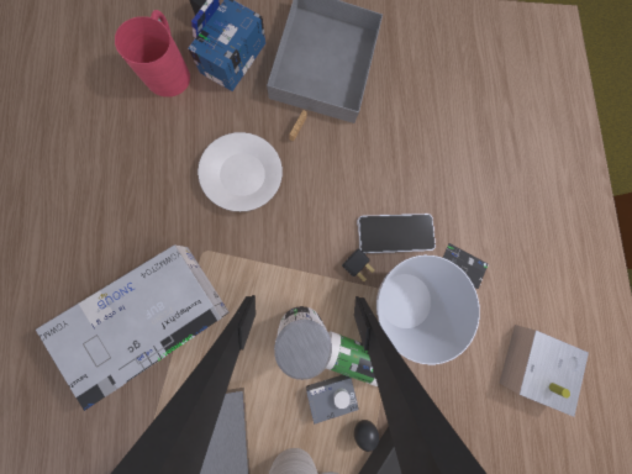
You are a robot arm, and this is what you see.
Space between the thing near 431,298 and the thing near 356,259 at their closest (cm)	2.4
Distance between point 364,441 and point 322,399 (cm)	8.3
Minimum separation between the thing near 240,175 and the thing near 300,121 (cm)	3.8
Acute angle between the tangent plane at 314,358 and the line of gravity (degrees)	90
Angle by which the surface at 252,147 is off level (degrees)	27
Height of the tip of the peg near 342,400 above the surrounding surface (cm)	1.0
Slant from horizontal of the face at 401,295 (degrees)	0
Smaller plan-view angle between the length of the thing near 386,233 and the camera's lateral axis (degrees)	3
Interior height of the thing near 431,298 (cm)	7.7
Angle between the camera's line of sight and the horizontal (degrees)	81
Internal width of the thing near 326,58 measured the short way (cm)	16.6
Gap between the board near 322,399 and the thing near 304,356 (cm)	5.5
